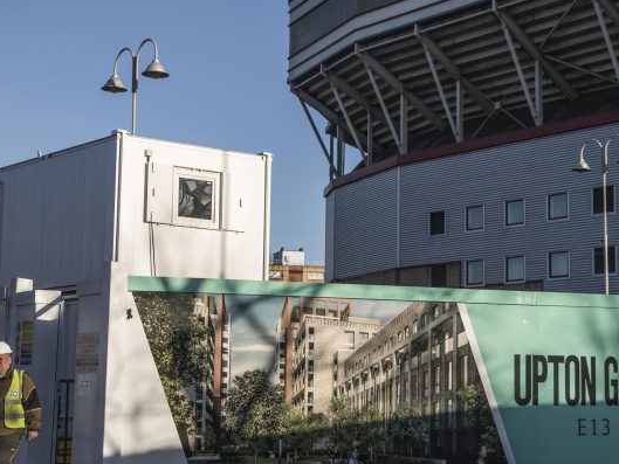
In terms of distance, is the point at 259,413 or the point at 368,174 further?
the point at 368,174

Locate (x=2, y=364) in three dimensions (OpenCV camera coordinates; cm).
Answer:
(-337, 145, 1284)

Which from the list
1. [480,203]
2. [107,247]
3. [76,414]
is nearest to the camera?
[76,414]

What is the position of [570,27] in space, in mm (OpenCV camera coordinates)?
(10995, -8633, 47766)

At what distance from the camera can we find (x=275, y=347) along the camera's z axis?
45.9 feet

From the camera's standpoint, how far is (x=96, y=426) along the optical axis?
42.6 ft

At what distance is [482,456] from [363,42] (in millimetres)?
41585

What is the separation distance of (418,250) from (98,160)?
3524 centimetres

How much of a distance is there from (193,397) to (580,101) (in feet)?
135

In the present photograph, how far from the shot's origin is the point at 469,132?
184 ft

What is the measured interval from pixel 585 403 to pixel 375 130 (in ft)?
155

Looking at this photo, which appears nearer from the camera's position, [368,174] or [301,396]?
[301,396]

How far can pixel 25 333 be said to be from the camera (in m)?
14.5

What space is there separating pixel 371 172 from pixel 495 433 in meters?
43.1

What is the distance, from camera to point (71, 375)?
14.1m

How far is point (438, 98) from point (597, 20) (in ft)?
37.9

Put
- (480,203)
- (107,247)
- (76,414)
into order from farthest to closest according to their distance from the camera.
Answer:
(480,203), (107,247), (76,414)

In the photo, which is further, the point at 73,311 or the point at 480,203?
the point at 480,203

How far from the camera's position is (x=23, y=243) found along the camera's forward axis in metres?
20.6

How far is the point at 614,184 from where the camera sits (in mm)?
45453

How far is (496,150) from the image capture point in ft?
165

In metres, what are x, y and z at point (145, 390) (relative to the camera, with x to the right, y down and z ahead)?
(-1.85, 1.80, 13.10)

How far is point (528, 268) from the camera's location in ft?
159
